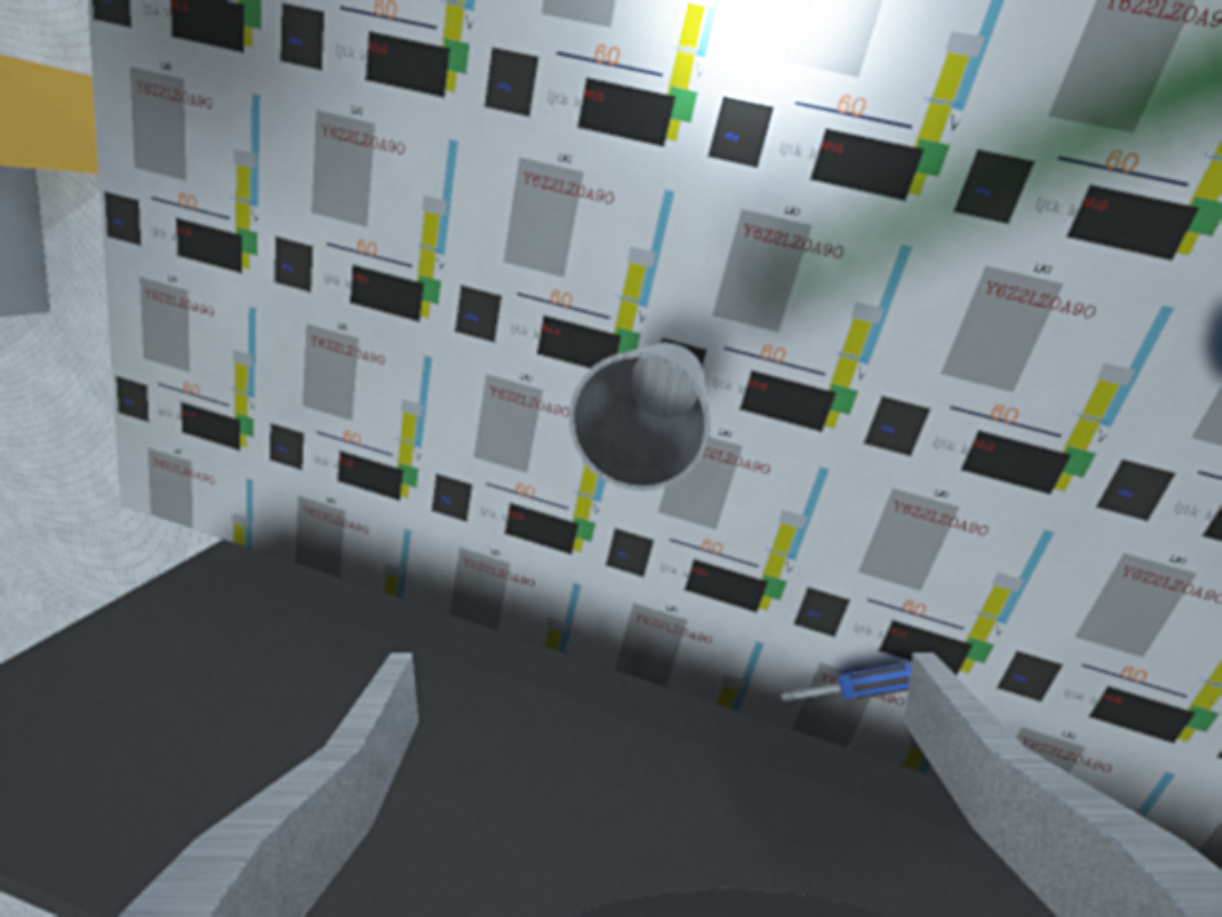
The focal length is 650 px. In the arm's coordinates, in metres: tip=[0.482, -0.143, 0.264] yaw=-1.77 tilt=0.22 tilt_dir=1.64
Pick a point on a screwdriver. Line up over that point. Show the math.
Screwdriver: at (863, 682)
Where the gripper would land: (732, 370)
Error right in the picture ~ 0.115 m
Error up in the picture ~ -0.238 m
Picture right, in the arm's axes = (cos(yaw), sin(yaw)) = (cos(-1.77), sin(-1.77)) = (-0.198, -0.980)
Picture up, in the arm's axes = (-sin(yaw), cos(yaw)) = (0.980, -0.198)
Move = error right * picture right + error up * picture up = 0.115 * (-0.198, -0.980) + (-0.238) * (0.980, -0.198) = (-0.256, -0.066) m
Target = tip + move = (0.482, -0.143) + (-0.256, -0.066) = (0.226, -0.209) m
Distance to move = sqrt((-0.256)**2 + (-0.066)**2) = 0.264 m
Lined up to begin with (within 0.02 m)? 0.264 >= 0.02, so no
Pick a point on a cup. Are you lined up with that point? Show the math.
Cup: at (642, 417)
Where the gripper would land: (732, 370)
Error right in the picture ~ -0.062 m
Error up in the picture ~ -0.035 m
Picture right, in the arm's axes = (cos(yaw), sin(yaw)) = (cos(-1.77), sin(-1.77)) = (-0.198, -0.980)
Picture up, in the arm's axes = (-sin(yaw), cos(yaw)) = (0.980, -0.198)
Move = error right * picture right + error up * picture up = -0.062 * (-0.198, -0.980) + (-0.035) * (0.980, -0.198) = (-0.022, 0.068) m
Target = tip + move = (0.482, -0.143) + (-0.022, 0.068) = (0.460, -0.075) m
Distance to move = sqrt((-0.022)**2 + 0.068**2) = 0.071 m
Lined up (within 0.02 m)? 0.071 >= 0.02, so no
